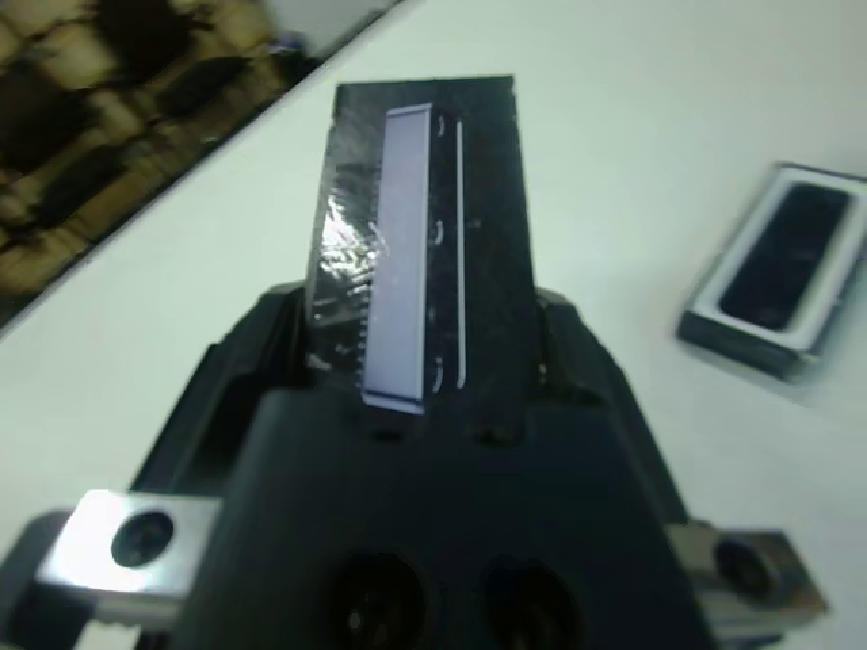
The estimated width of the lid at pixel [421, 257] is 53 mm.
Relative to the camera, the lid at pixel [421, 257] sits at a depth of 95 mm.
